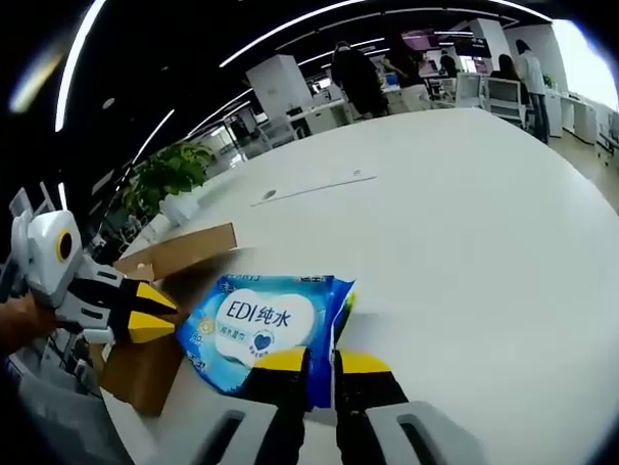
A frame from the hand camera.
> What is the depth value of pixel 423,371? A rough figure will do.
Around 11 cm.
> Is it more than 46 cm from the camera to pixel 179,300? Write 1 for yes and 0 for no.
0
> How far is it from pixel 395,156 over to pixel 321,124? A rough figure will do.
Around 284 cm.
